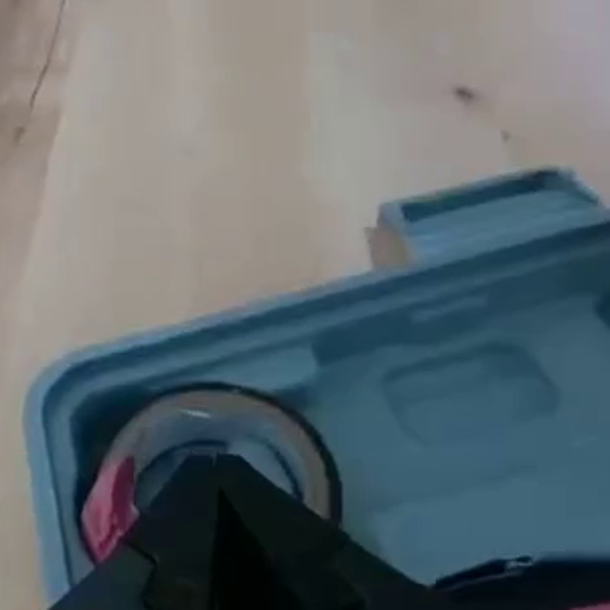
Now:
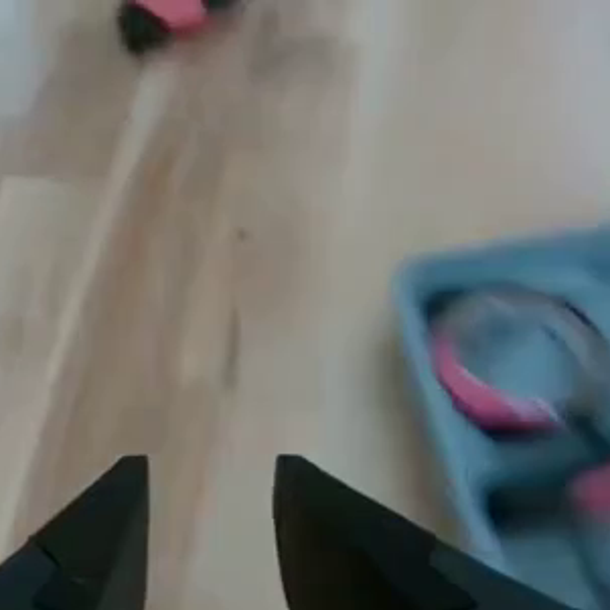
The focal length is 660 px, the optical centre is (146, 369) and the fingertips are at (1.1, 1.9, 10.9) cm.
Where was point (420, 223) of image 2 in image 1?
[112, 311]
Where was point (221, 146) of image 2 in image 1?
out of view
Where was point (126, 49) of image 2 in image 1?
out of view
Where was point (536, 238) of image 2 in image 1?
[234, 313]
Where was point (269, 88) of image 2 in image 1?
out of view
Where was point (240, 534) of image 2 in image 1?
out of view
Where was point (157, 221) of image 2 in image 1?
out of view
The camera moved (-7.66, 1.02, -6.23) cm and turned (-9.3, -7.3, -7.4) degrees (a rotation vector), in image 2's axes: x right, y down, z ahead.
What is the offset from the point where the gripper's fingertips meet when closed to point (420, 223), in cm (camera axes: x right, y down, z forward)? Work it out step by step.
In image 1: (112, 311)
Lens distortion: small
With the camera's turn undone = (112, 311) rotated by (9.3, 7.3, 7.4) degrees = (211, 202)
Shift in x = 211 - 420 = -209 px
Pixels from centre = 211 - 146 = 65 px
Depth = (focal length · move right - pixels from centre · move ahead) / shift = (660 · (-7.66) - 65 · (-6.23)) / (-209) = (-5055.6 - (-404.95)) / (-209) = -4650.65 / (-209) = 22.3 cm
Right of the camera = (x - centre x) · depth / focal length = (420 - 146) · 22.3 / 660 = 9.3 cm
Down from the camera = (y - centre y) · depth / focal length = (223 - 369) · 22.3 / 660 = -4.9 cm
Offset = (right, down, depth) - fingertips = (9.3, -4.9, 22.3) - (1.1, 1.9, 10.9) = (8.2, -6.8, 11.4) cm
Between the fingers? no
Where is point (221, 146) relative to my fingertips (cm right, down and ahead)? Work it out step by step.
In image 1: out of view, so can't triangulate
Depth ≈ 25.4 cm
Right of the camera = (x - centre x) · depth / focal length = (221 - 146) · 25.4 / 660 = 2.9 cm
Down from the camera = (y - centre y) · depth / focal length = (146 - 369) · 25.4 / 660 = -8.6 cm
Offset = (right, down, depth) - fingertips = (2.9, -8.6, 25.4) - (1.1, 1.9, 10.9) = (1.8, -10.5, 14.5) cm
Between the fingers? no
